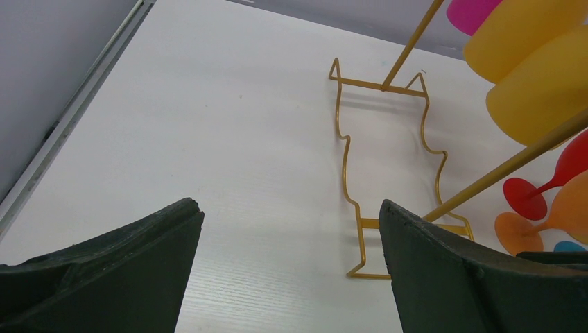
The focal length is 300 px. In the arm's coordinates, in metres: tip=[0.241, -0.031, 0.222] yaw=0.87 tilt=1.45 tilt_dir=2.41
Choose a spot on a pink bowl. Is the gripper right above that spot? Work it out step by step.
Pink bowl: at (466, 17)
Going straight down, the gripper lands at: (256, 288)
Error right in the image ≈ 0.215 m
Error up in the image ≈ 0.281 m
Image right, in the arm's axes = (cos(yaw), sin(yaw)) = (cos(0.87), sin(0.87)) = (0.645, 0.764)
Image up, in the arm's axes = (-sin(yaw), cos(yaw)) = (-0.764, 0.645)
Move = error right × image right + error up × image up = 0.215 × (0.645, 0.764) + 0.281 × (-0.764, 0.645) = (-0.076, 0.346) m
Target = tip + move = (0.241, -0.031) + (-0.076, 0.346) = (0.165, 0.315) m
Distance to move = √((-0.076)² + 0.346²) = 0.354 m
Lined up (within 0.02 m)? 0.354 ≥ 0.02, so no
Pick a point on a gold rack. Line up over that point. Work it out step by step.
Gold rack: at (552, 140)
Going straight down, the gripper lands at: (256, 288)
Error right in the image ≈ 0.201 m
Error up in the image ≈ 0.074 m
Image right, in the arm's axes = (cos(yaw), sin(yaw)) = (cos(0.87), sin(0.87)) = (0.645, 0.764)
Image up, in the arm's axes = (-sin(yaw), cos(yaw)) = (-0.764, 0.645)
Move = error right × image right + error up × image up = 0.201 × (0.645, 0.764) + 0.074 × (-0.764, 0.645) = (0.073, 0.201) m
Target = tip + move = (0.241, -0.031) + (0.073, 0.201) = (0.314, 0.170) m
Distance to move = √(0.073² + 0.201²) = 0.214 m
Already lined up (within 0.02 m)? 0.214 ≥ 0.02, so no
